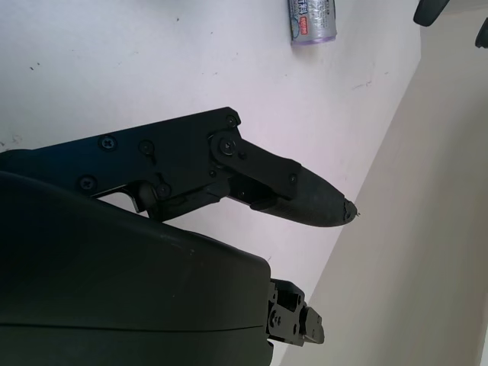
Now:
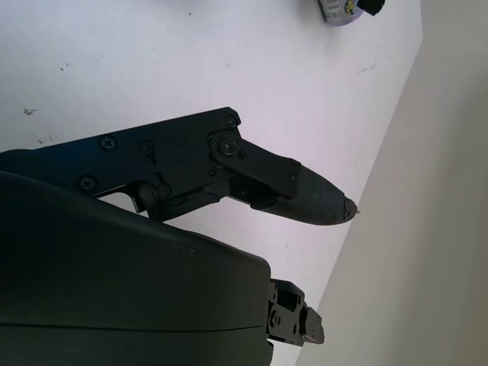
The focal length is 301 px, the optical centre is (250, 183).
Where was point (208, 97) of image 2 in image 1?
[193, 104]
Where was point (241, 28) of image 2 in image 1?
[232, 36]
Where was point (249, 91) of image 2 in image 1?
[238, 100]
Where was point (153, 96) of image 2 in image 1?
[133, 101]
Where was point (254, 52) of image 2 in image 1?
[245, 62]
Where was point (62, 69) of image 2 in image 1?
[31, 66]
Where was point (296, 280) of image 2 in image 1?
hidden
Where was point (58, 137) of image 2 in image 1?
[23, 139]
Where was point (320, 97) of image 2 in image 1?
[313, 110]
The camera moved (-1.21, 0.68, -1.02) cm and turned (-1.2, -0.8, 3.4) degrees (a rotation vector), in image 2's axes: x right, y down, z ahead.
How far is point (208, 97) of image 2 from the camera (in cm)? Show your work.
Match in image 1: (193, 104)
Lens distortion: small
Without the rotation = (193, 104) rotated by (1.2, 0.8, -3.4) degrees = (192, 101)
Parallax in x = 192 - 208 = -16 px
Pixels from centre = 192 - 250 = -58 px
Depth = (focal length * move right - pixels from centre * move ahead) / parallax = (301 * (-1.21) - (-58) * (-1.02)) / (-16) = (-364.21 - 59.16) / (-16) = -423.37 / (-16) = 26.5 cm
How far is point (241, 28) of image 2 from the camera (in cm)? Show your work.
Match in image 1: (232, 36)
Lens distortion: small
Without the rotation = (232, 36) rotated by (1.2, 0.8, -3.4) degrees = (227, 29)
Parallax in x = 227 - 241 = -14 px
Pixels from centre = 227 - 250 = -23 px
Depth = (focal length * move right - pixels from centre * move ahead) / parallax = (301 * (-1.21) - (-23) * (-1.02)) / (-14) = (-364.21 - 23.46) / (-14) = -387.67 / (-14) = 27.7 cm
